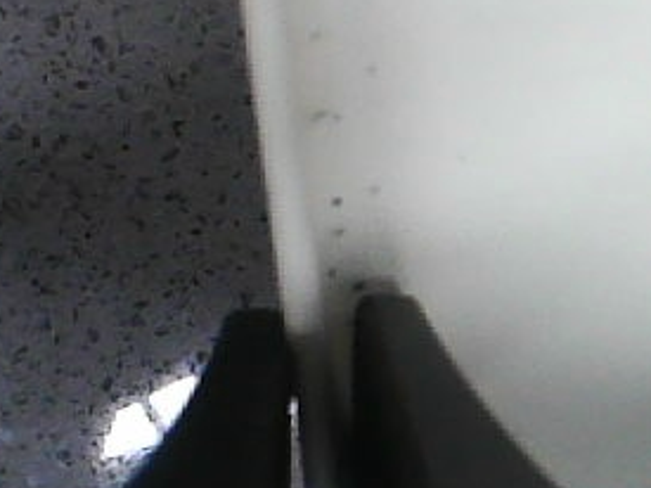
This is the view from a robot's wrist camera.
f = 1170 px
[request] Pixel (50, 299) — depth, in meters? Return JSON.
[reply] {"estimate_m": 0.238}
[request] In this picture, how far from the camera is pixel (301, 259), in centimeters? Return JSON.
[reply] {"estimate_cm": 12.6}
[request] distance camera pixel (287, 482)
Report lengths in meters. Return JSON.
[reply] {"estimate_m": 0.094}
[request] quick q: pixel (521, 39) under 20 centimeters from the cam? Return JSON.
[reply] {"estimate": true}
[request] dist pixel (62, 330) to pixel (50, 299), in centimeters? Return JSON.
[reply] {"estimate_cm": 0.7}
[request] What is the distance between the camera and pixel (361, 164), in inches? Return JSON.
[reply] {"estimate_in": 4.9}
